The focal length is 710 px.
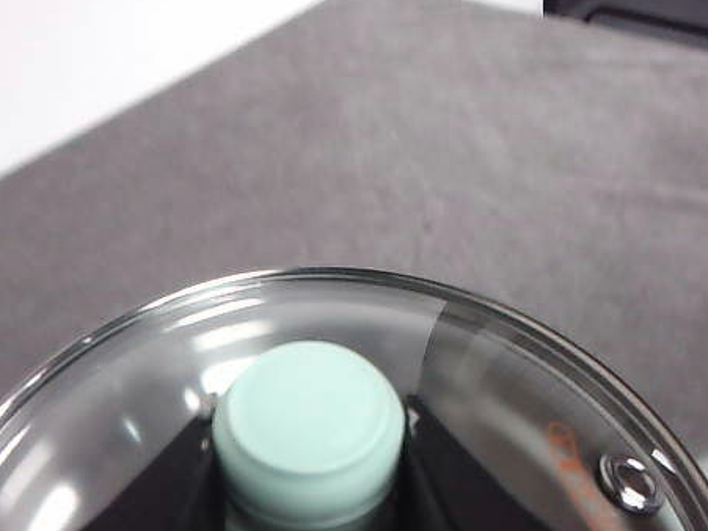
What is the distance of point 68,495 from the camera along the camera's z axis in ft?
0.515

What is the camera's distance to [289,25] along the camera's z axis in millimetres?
727

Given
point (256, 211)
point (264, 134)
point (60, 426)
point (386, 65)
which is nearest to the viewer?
point (60, 426)

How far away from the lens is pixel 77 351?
0.558 ft

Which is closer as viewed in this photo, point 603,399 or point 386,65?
point 603,399

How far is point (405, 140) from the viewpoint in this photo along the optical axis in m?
0.559

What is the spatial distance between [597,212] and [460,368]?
13.41 inches

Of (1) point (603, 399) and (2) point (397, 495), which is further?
(1) point (603, 399)

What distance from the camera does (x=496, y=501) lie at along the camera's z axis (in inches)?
3.44

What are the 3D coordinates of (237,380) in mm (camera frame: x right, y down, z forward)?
(-18, 18, 112)

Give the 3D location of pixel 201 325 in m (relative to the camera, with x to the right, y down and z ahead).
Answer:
(-0.039, 0.016, 0.183)

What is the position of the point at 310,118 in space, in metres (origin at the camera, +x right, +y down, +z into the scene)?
(-0.036, -0.121, 0.584)

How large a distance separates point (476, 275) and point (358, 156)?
15.2 cm

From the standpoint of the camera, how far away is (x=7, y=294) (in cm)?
41.7

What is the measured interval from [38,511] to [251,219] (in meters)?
0.337

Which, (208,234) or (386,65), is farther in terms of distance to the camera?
(386,65)

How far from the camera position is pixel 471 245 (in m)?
0.463

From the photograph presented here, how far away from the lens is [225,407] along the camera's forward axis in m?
0.108

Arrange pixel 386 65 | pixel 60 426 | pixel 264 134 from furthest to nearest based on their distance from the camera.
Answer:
1. pixel 386 65
2. pixel 264 134
3. pixel 60 426

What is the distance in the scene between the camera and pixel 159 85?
61.8 centimetres

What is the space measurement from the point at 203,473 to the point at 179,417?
0.263 ft

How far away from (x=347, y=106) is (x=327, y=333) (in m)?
0.440

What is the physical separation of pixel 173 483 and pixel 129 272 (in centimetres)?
36.4
